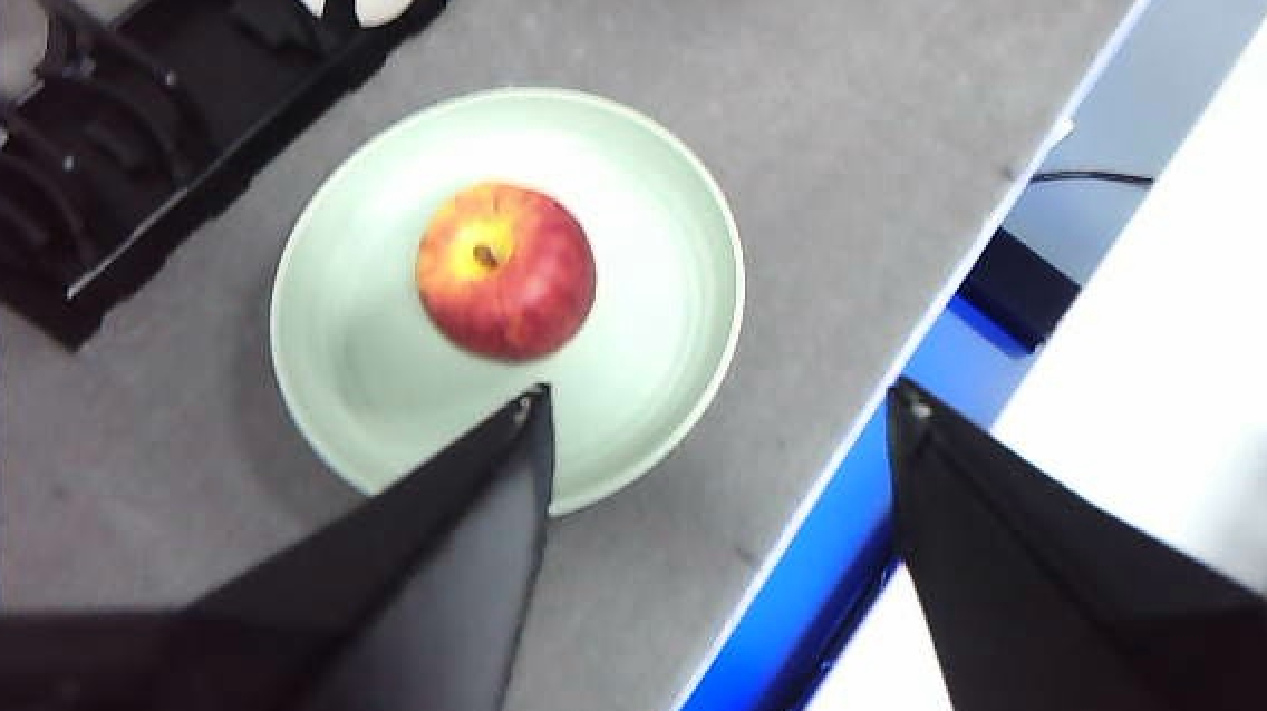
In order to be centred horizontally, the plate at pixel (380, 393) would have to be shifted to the right.
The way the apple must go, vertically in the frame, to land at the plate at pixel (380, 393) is down.
